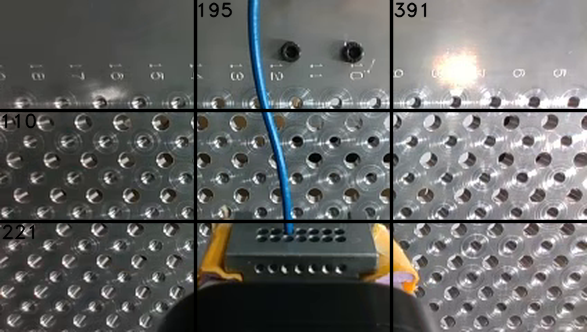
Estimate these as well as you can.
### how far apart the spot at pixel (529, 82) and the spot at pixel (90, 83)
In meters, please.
It's about 0.220 m.

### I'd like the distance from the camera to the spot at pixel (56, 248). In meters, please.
Roughly 0.238 m from the viewpoint.

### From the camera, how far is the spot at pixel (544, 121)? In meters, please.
It's 0.215 m away.

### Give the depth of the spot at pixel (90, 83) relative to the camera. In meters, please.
Looks like 0.211 m.

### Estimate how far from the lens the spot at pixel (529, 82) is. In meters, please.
Somewhere near 0.209 m.

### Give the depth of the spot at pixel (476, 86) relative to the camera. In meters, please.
Approximately 0.210 m.

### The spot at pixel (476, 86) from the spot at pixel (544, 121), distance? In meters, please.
Around 0.041 m, point to point.

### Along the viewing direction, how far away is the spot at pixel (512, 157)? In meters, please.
Estimated at 0.222 m.

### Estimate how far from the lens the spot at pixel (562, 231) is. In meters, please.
Depth: 0.233 m.

